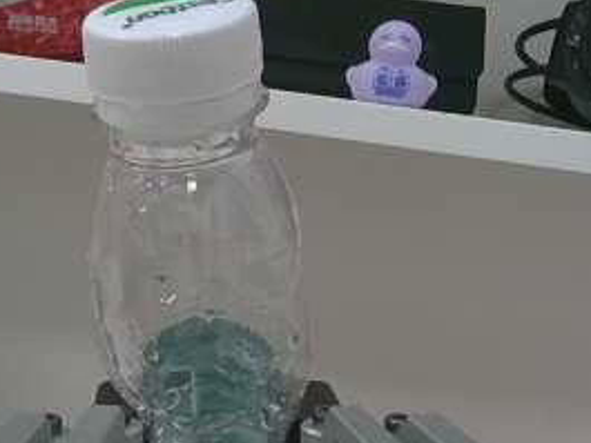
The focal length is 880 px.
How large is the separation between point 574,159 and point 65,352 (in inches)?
16.48

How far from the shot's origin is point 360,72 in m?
0.460

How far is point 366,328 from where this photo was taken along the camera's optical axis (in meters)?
0.669

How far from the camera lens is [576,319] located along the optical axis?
67.1cm

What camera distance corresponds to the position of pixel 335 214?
0.656m

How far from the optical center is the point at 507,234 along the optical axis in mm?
661

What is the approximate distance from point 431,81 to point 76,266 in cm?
32.4

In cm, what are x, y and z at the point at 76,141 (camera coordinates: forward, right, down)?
(64.3, -16.5, -6.1)

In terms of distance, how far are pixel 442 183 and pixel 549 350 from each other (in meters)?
0.147

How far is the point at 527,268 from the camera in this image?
665mm

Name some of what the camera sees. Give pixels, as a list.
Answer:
- small clear bottle [183,254]

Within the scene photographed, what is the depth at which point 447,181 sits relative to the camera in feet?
2.149

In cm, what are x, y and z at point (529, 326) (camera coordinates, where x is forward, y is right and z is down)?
(67.1, 16.9, 7.6)

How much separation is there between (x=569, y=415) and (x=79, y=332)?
0.372 m

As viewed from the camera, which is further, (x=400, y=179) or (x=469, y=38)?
(x=400, y=179)

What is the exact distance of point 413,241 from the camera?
66.1 cm
